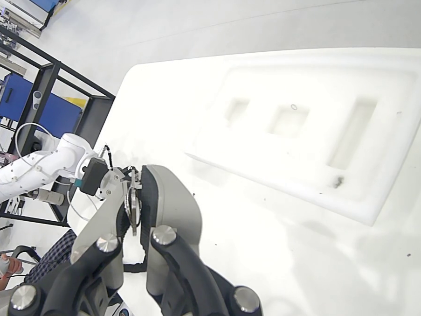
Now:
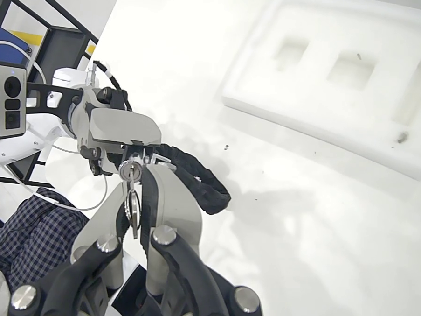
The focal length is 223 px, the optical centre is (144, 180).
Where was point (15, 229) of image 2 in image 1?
[46, 265]
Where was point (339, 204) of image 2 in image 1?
[288, 252]
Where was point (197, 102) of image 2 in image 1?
[174, 156]
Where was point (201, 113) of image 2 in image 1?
[176, 165]
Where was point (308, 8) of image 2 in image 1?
[252, 69]
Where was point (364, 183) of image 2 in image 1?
[311, 230]
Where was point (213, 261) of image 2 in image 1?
hidden
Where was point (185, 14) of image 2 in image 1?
[167, 85]
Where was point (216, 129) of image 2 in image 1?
[186, 179]
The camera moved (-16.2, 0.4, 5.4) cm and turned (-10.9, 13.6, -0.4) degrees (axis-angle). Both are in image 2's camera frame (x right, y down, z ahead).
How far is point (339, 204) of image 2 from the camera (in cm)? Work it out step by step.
Match in image 1: (288, 252)
Lens distortion: too large to triangulate
Estimated depth: about 31.1 cm
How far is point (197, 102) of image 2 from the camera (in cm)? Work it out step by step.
Match in image 1: (174, 156)
Lens distortion: small
Corrected for the turn = (174, 156) rotated by (10.9, -13.6, 0.4) degrees = (121, 112)
Parallax in x = 121 - 197 = -76 px
Pixels from centre = 121 - 144 = -23 px
Depth = (focal length * move right - pixels from centre * move ahead) / parallax = (223 * (-16.2) - (-23) * 5.4) / (-76) = (-3612.6 - (-124.2)) / (-76) = -3488.4 / (-76) = 45.9 cm
